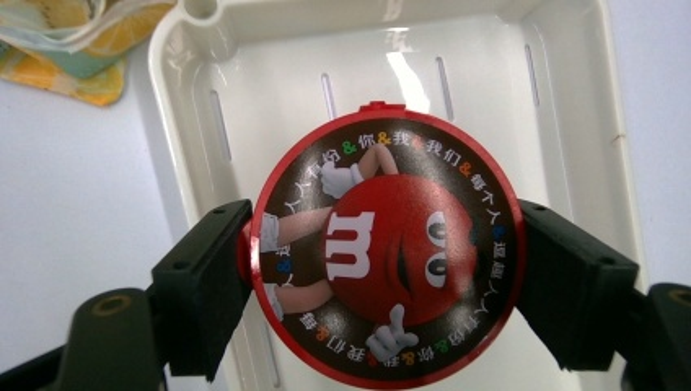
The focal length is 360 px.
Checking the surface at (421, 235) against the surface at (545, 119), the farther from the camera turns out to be the surface at (545, 119).
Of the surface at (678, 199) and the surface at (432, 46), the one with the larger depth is the surface at (678, 199).
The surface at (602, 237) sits 0.191 m from the camera.
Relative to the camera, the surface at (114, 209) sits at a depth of 0.165 m.
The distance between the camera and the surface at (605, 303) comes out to 0.066 m.
